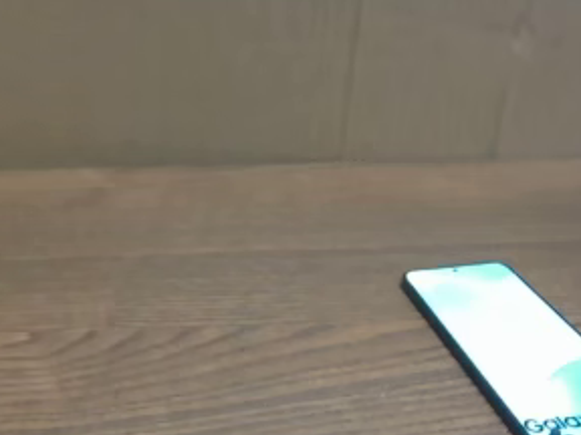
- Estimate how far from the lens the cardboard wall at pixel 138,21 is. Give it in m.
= 0.56
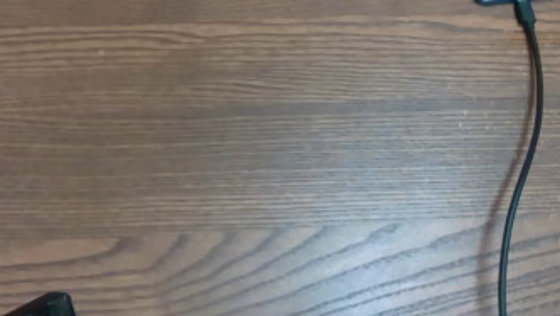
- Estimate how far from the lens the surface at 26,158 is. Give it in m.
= 0.39
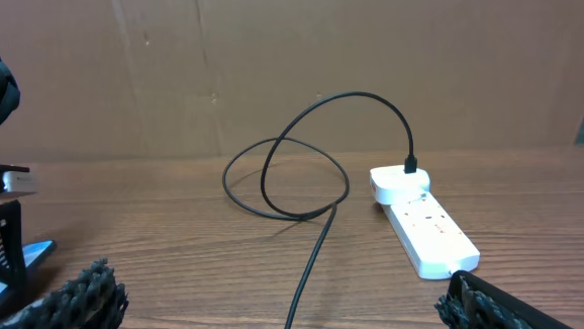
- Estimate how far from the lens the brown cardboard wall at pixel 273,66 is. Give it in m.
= 0.56
